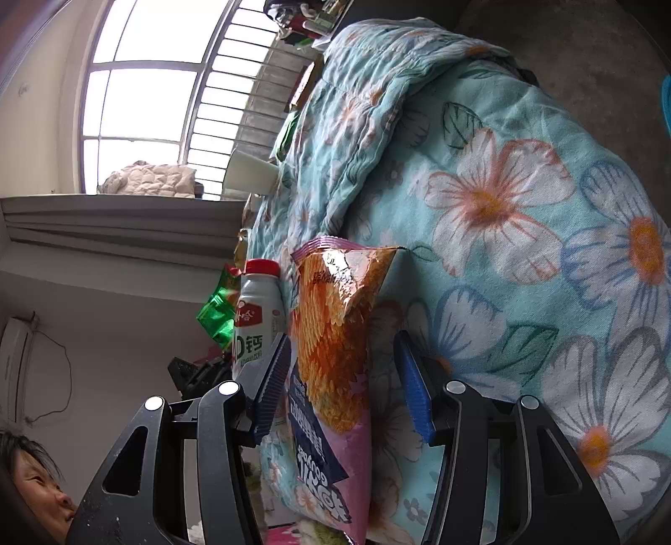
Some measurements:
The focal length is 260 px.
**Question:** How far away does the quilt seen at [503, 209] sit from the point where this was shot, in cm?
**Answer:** It's roughly 7.8 cm from the lens.

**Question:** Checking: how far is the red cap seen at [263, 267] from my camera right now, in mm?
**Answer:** 276 mm from the camera.

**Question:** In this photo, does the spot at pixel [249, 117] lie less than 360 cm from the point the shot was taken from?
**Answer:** yes

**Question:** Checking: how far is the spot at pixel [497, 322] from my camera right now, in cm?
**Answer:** It's about 7.6 cm away.

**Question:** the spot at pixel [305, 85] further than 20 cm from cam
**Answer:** yes

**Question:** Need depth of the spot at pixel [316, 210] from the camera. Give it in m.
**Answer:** Depth: 0.203 m.

